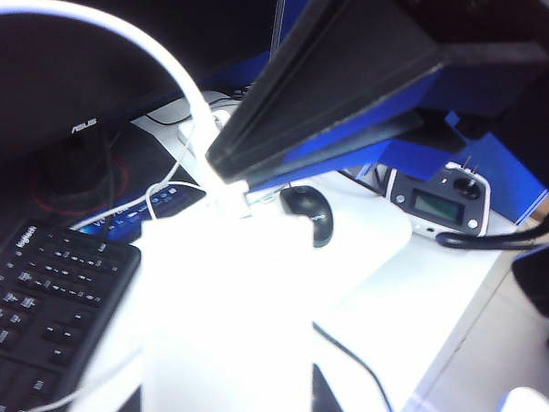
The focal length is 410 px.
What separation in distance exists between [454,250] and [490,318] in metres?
0.996

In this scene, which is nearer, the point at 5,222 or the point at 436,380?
the point at 5,222

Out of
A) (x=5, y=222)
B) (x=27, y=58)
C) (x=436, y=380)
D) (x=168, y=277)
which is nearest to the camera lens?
(x=168, y=277)

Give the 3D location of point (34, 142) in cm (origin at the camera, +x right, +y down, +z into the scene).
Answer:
(-24.4, -6.4, 42.4)

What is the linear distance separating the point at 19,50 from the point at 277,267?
0.369m

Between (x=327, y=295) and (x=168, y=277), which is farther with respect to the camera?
(x=327, y=295)

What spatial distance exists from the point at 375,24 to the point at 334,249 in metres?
0.481

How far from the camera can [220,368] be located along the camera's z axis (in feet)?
0.312

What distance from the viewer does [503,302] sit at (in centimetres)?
149.0

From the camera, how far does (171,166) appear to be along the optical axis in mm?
605

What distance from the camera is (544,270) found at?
0.465 ft

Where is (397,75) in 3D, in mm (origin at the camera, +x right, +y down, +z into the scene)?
(27, -29, 92)

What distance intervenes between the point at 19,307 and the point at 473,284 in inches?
22.34

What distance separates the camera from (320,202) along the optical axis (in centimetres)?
57.1

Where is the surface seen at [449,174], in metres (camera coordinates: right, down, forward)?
(0.287, -0.051, 0.676)

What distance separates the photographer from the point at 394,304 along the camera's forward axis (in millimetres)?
552

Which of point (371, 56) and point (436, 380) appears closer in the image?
point (371, 56)

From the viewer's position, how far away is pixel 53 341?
15.75 inches

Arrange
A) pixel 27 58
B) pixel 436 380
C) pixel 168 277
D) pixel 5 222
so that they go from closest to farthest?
pixel 168 277 < pixel 27 58 < pixel 5 222 < pixel 436 380

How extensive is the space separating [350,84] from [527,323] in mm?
1668

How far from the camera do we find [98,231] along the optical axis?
20.06 inches

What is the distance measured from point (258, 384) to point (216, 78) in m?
0.722

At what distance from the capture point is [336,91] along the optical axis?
0.097 meters
